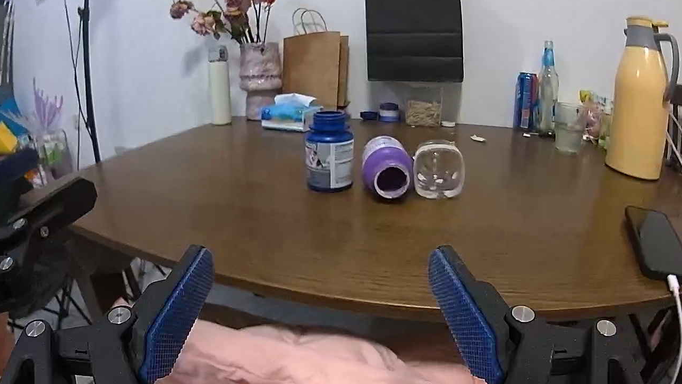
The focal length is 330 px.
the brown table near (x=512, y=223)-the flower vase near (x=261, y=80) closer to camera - the brown table
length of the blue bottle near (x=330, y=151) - 104 millimetres
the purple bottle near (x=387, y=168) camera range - 383 millimetres
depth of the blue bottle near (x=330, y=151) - 404 millimetres
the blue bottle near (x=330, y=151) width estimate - 62 millimetres
